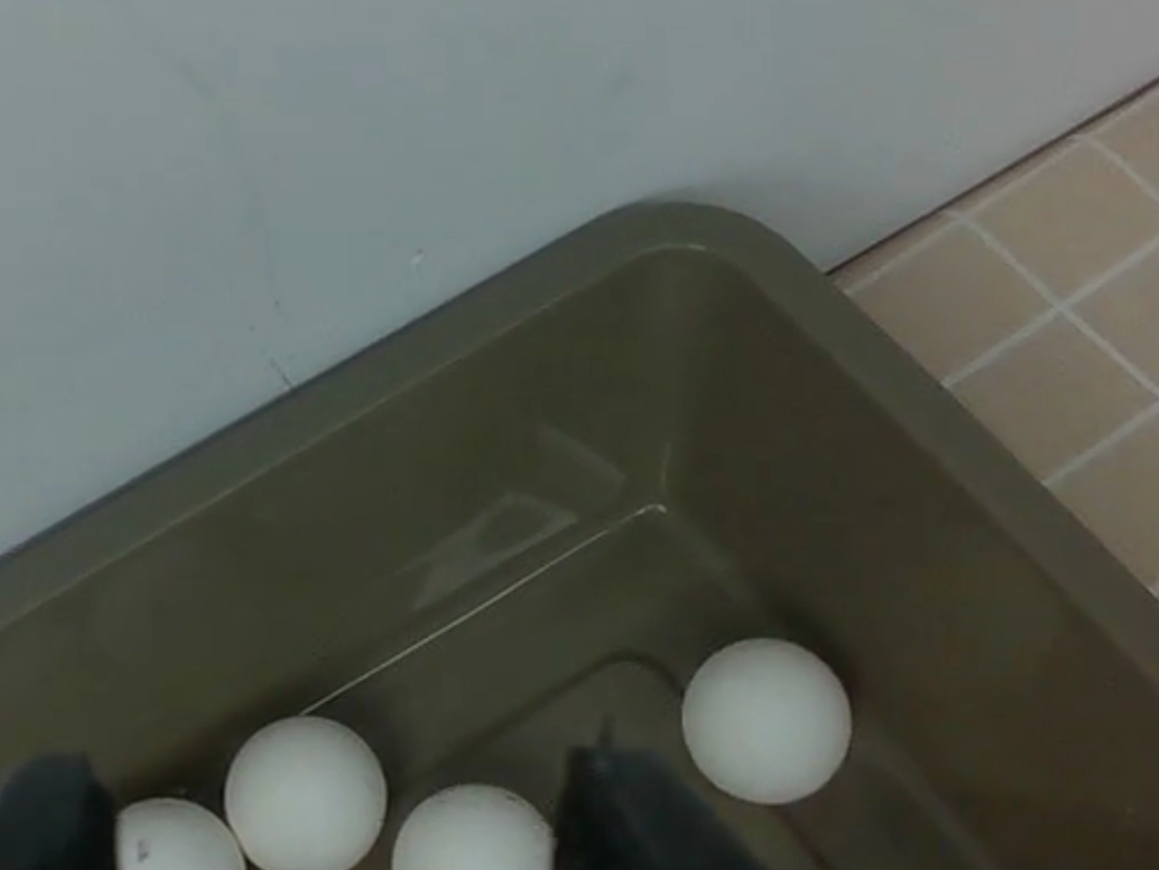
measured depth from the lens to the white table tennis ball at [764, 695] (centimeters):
50.8
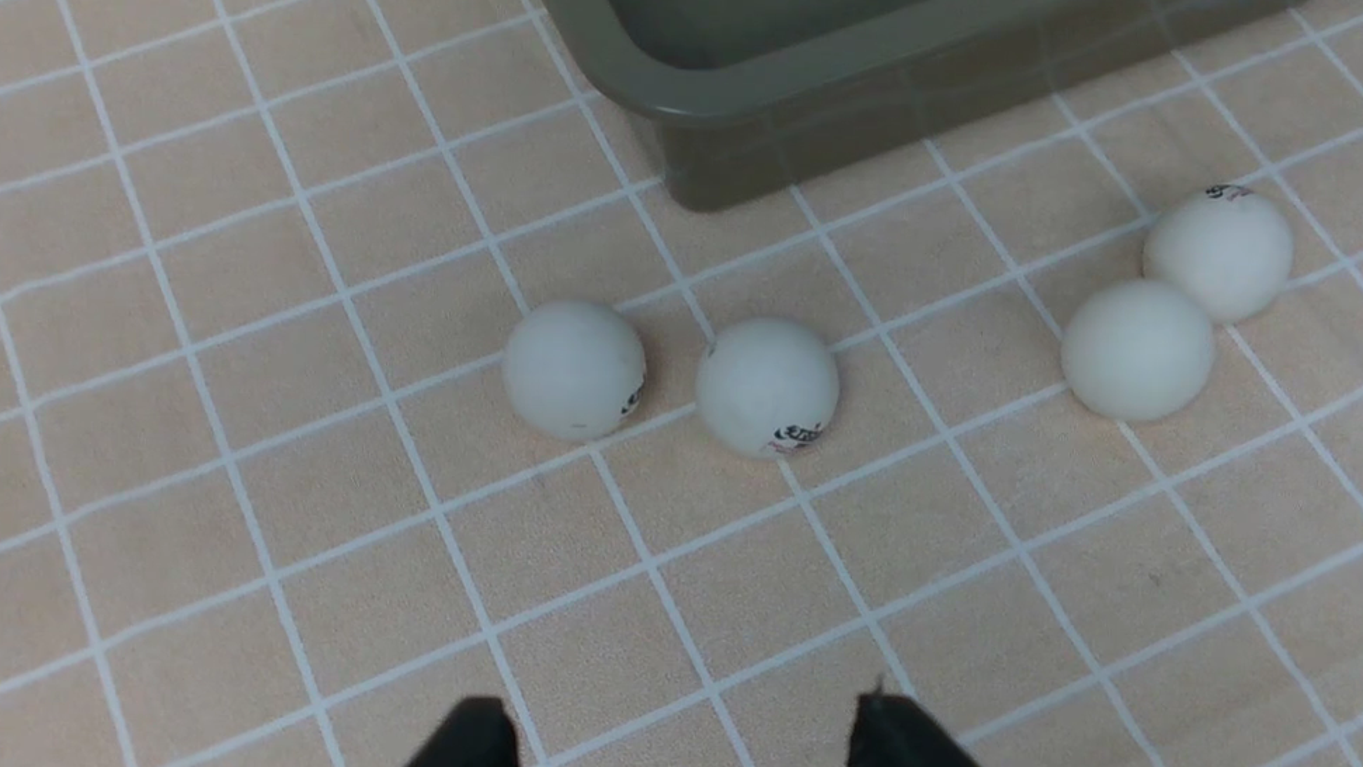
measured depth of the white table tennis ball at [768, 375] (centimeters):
33.6
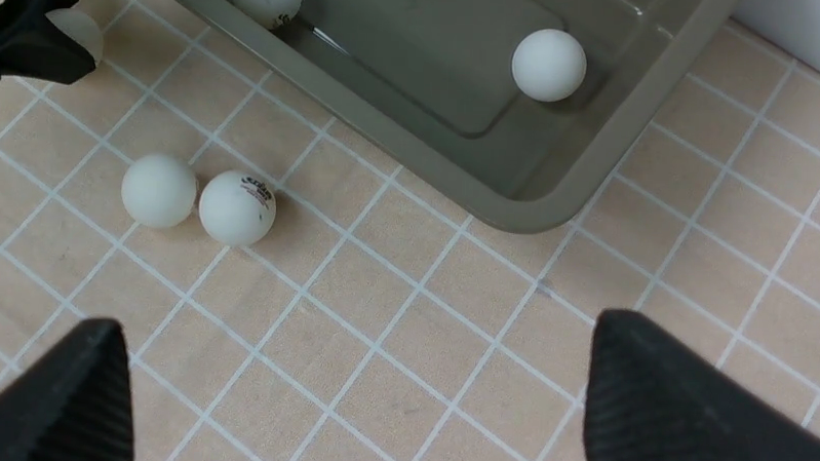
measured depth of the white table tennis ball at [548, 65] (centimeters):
51.1
